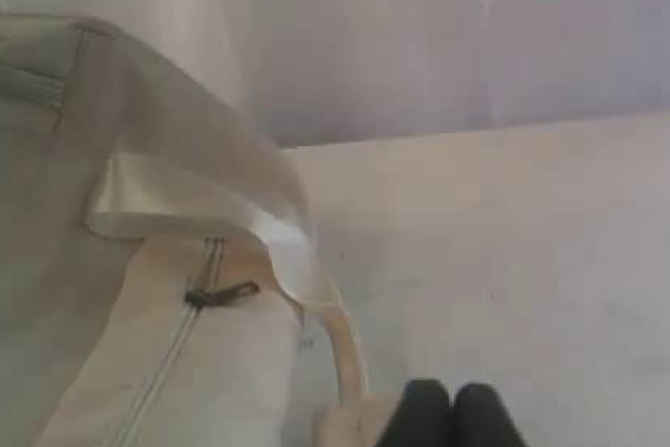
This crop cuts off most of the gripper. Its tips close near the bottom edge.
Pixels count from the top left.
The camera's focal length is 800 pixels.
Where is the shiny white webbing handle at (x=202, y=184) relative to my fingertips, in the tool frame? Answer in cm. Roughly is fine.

left by 12 centimetres, down by 4 centimetres, forward by 27 centimetres

